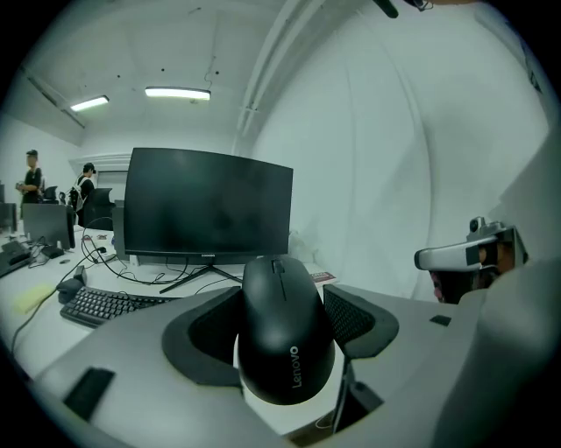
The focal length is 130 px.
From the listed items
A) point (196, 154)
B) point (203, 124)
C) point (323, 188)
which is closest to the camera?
point (196, 154)

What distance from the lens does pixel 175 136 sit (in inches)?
79.62

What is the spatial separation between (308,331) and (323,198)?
712 millimetres

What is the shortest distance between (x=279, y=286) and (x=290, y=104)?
1.819 meters

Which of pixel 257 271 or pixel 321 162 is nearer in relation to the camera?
pixel 257 271

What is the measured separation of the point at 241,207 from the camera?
44.1 centimetres

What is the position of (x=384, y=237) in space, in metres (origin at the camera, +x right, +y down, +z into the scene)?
(0.364, 0.050, 0.397)

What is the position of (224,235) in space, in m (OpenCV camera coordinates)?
(-0.190, 0.042, 0.425)

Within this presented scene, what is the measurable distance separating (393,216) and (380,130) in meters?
0.353

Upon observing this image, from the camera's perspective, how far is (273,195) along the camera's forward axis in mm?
488

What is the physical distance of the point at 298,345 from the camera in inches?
2.42

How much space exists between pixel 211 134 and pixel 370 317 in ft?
11.162

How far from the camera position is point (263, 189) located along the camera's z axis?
0.468 m

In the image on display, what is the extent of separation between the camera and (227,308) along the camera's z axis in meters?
0.073

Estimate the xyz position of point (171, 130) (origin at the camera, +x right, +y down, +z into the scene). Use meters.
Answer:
(-2.296, -1.945, 1.944)

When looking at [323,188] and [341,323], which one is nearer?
[341,323]

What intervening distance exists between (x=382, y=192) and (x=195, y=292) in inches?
28.63

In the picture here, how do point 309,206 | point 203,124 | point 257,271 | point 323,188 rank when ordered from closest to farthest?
1. point 257,271
2. point 323,188
3. point 309,206
4. point 203,124

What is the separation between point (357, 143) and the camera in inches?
19.84

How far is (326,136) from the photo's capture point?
0.694 metres

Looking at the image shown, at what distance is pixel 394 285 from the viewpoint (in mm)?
338

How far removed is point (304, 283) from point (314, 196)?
0.743m

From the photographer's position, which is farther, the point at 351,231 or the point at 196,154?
the point at 351,231
